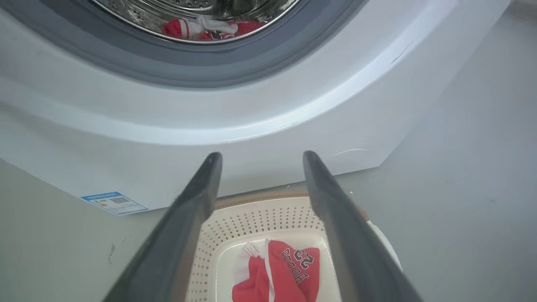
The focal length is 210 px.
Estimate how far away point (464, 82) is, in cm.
67.4
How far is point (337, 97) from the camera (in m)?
0.268
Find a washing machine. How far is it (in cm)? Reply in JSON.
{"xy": [149, 83], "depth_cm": 22.1}
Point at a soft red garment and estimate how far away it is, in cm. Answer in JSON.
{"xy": [290, 265], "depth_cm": 36.1}
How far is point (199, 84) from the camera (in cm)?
23.2
